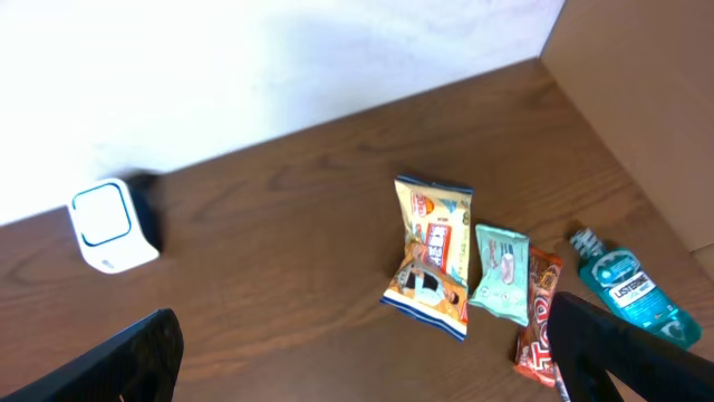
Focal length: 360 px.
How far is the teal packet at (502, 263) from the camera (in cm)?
52.1
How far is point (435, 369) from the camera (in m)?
0.48
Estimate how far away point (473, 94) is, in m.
0.67
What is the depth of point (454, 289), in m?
0.49
